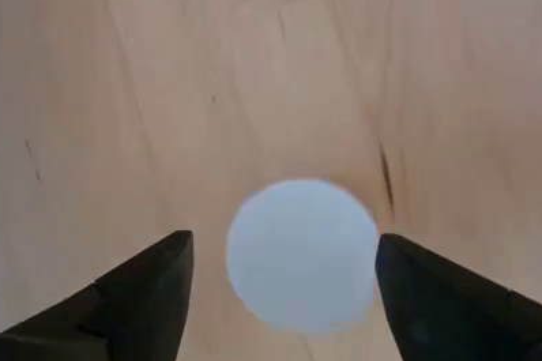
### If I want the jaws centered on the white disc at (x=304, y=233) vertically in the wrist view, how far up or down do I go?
Up 0.2 cm

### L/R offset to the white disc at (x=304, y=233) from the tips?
Right 0.5 cm

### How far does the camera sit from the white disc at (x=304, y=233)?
~11.7 cm

